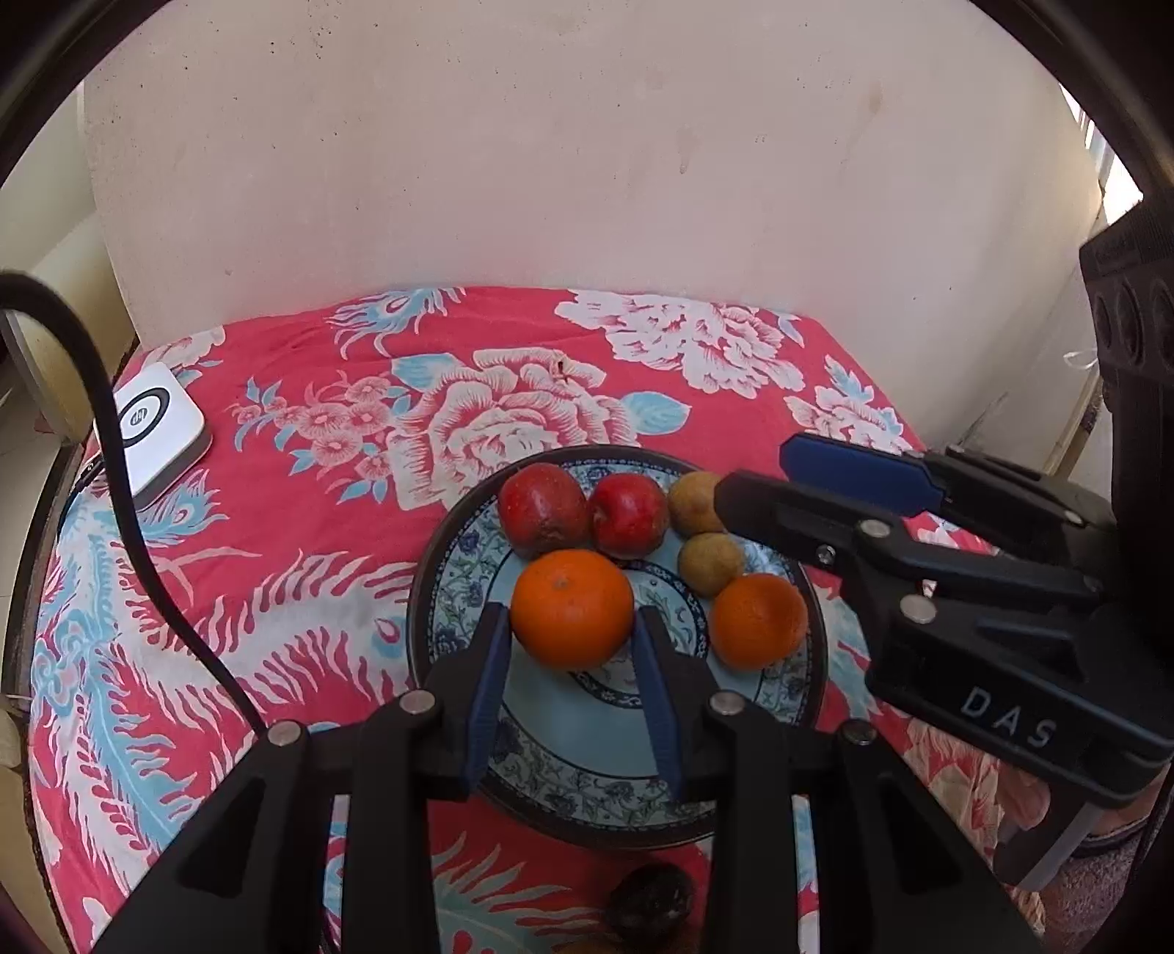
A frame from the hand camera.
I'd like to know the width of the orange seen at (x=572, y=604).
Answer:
3.3 centimetres.
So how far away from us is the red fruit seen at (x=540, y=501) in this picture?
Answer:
14.1 centimetres.
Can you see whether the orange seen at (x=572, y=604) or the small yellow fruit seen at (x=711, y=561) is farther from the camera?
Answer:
The small yellow fruit.
